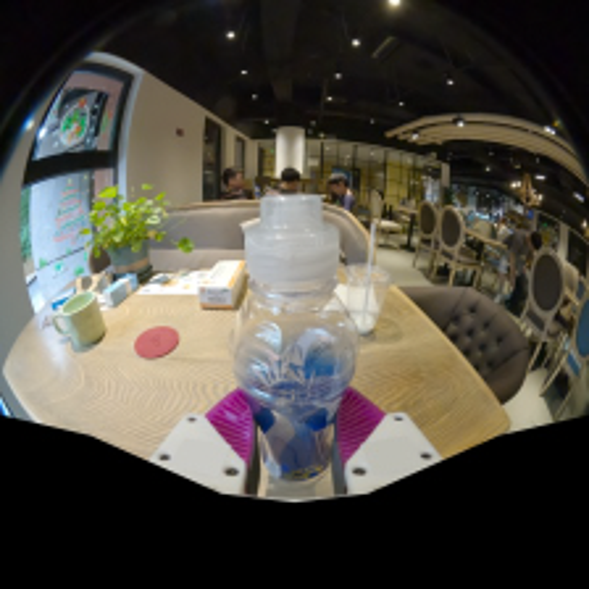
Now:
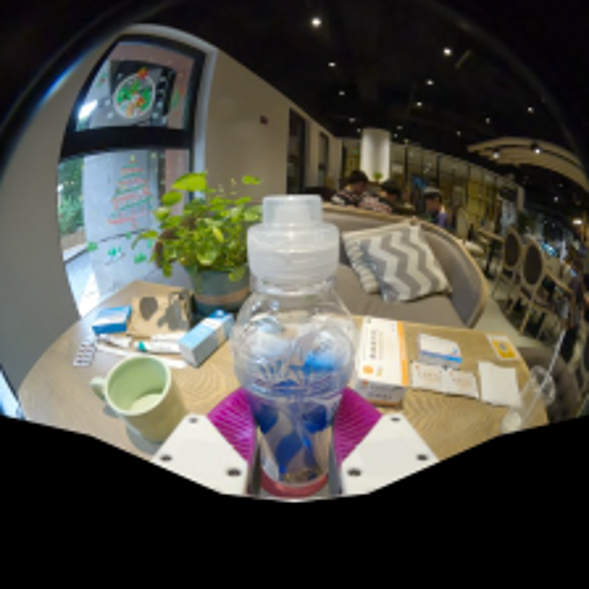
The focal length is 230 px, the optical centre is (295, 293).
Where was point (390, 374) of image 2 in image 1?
[222, 283]
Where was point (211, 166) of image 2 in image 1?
[132, 182]
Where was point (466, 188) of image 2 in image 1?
[385, 172]
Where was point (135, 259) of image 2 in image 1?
[75, 271]
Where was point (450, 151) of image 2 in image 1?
[368, 139]
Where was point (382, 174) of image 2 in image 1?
[296, 170]
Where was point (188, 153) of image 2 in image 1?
[112, 172]
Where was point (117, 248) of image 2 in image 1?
[61, 263]
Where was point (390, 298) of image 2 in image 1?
hidden
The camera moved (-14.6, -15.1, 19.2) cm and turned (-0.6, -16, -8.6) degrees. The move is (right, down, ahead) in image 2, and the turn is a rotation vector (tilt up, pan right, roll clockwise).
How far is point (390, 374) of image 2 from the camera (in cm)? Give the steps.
In image 1: (222, 283)
Lens distortion: too large to triangulate
Depth by eye: about 28.5 cm
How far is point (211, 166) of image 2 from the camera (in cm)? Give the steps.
In image 1: (132, 182)
Lens distortion: too large to triangulate
Depth by eye: about 158.4 cm
